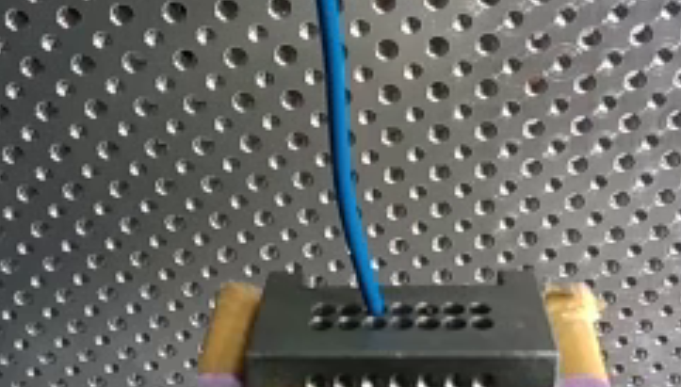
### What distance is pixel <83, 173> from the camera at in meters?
0.372 m.

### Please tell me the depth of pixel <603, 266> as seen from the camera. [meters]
0.395 m.

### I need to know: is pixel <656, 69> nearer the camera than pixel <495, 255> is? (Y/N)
Y.

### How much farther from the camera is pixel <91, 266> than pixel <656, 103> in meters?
0.057 m.

